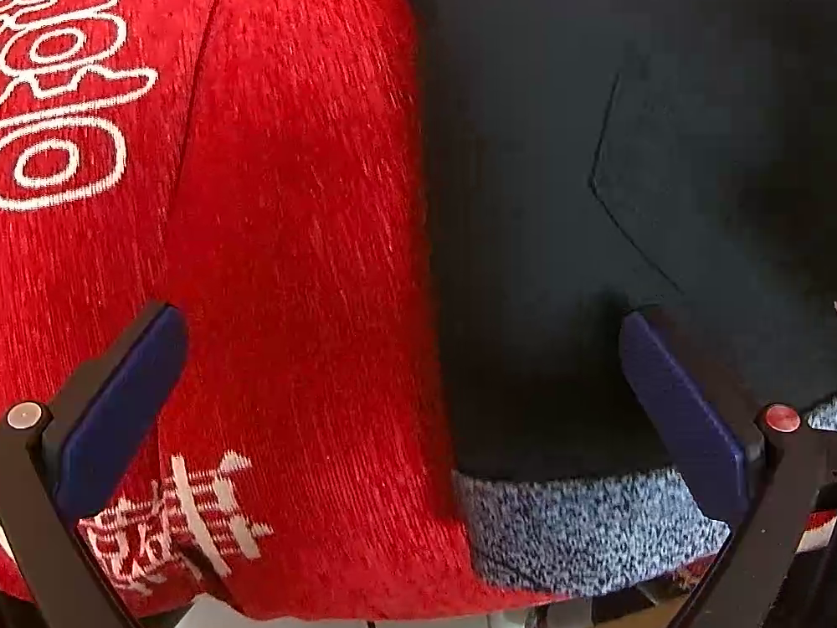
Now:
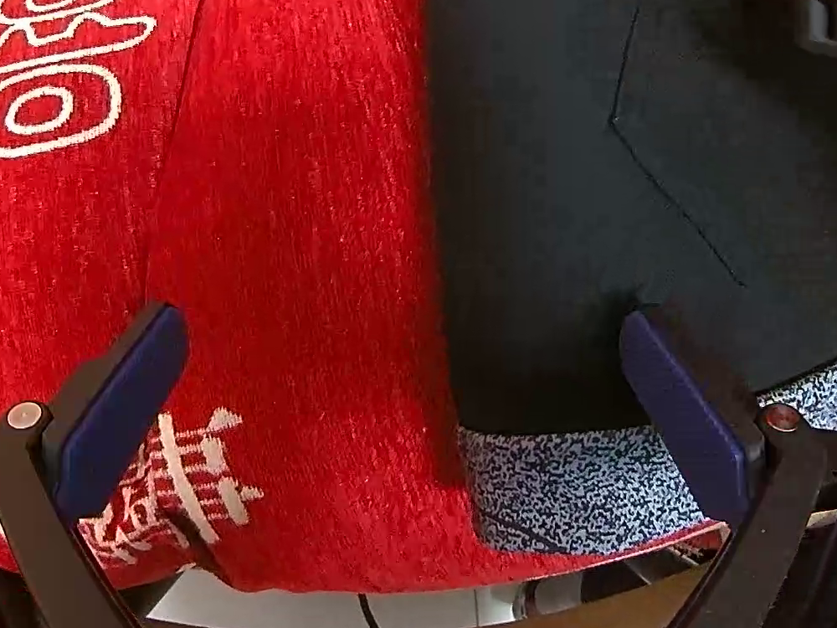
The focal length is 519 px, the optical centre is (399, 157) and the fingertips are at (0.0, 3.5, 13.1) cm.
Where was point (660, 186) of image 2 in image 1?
[641, 250]
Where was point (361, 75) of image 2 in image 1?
[358, 131]
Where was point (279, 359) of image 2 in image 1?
[285, 407]
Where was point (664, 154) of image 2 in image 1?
[643, 218]
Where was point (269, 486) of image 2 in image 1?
[279, 523]
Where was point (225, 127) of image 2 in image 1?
[228, 181]
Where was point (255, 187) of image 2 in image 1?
[258, 242]
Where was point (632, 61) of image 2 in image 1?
[614, 118]
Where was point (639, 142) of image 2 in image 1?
[621, 207]
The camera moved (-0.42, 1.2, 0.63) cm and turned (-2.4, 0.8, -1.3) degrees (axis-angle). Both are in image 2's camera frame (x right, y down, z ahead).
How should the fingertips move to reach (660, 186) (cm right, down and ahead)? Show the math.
Match in image 1: (641, 250)
Lens distortion: too large to triangulate
Depth by eye ~ 11.4 cm
Right of the camera ~ 6.3 cm
Down from the camera ~ 0.7 cm
Offset = (right, down, depth) - fingertips = (6.3, 0.7, 11.4) - (0.0, 3.5, 13.1) = (6.3, -2.8, -1.7) cm
Between the fingers? no
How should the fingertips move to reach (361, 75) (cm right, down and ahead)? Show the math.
Match in image 1: (358, 131)
Lens distortion: small
Corrected for the turn = (358, 131) rotated by (2.4, -0.8, 1.3) degrees = (351, 108)
Parallax in y = 108 - 75 = 33 px
Pixels from centre = 108 - 157 = -49 px
Depth = (focal length * move down - pixels from centre * move ahead) / parallax = (519 * 1.2 - (-49) * 0.63) / 33 = (622.8 - (-30.87)) / 33 = 653.67 / 33 = 19.8 cm
Right of the camera = (x - centre x) * depth / focal length = (361 - 399) * 19.8 / 519 = -1.4 cm
Down from the camera = (y - centre y) * depth / focal length = (75 - 157) * 19.8 / 519 = -3.1 cm
Offset = (right, down, depth) - fingertips = (-1.4, -3.1, 19.8) - (0.0, 3.5, 13.1) = (-1.4, -6.6, 6.7) cm
Between the fingers? no
